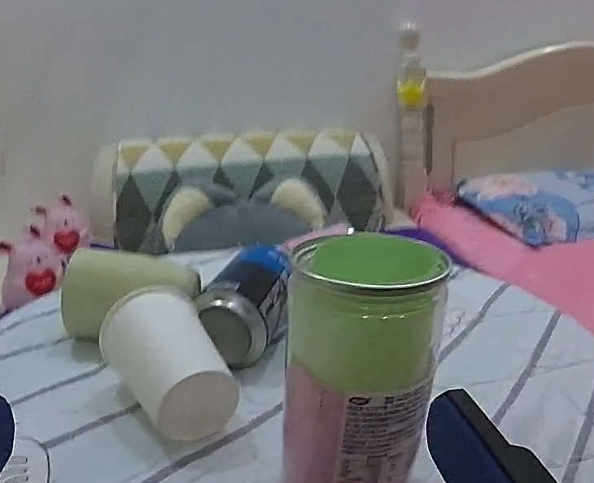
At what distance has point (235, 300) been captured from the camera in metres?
0.35

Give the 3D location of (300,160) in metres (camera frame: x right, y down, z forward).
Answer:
(0.011, -0.202, 1.241)

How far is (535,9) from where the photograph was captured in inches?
53.48

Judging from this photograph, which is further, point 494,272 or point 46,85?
point 46,85

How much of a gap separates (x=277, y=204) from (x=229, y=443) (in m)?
0.87

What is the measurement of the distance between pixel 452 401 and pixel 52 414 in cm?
27.7

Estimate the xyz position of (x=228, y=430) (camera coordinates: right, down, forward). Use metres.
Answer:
(-0.040, 0.115, 0.290)

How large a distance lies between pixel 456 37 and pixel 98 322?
1.35m

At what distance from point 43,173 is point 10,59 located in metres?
0.35

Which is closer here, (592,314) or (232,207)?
(592,314)

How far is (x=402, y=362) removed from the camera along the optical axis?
0.611 feet

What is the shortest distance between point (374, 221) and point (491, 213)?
0.31m

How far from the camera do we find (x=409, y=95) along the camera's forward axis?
4.306 feet

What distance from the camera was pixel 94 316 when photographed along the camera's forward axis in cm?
37.0

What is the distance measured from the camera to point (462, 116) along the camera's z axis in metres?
1.39

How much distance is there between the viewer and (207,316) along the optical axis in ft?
1.16

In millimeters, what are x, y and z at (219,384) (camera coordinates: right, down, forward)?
(-43, 81, 275)

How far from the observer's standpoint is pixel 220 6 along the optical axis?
4.094 ft

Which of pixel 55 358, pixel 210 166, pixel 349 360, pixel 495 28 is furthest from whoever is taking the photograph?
pixel 495 28

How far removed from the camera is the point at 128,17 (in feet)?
4.00

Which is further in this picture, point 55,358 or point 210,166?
point 210,166

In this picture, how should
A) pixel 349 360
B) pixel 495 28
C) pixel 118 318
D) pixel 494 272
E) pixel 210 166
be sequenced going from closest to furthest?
pixel 349 360, pixel 118 318, pixel 494 272, pixel 210 166, pixel 495 28

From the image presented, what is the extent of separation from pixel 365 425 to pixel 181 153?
3.700ft
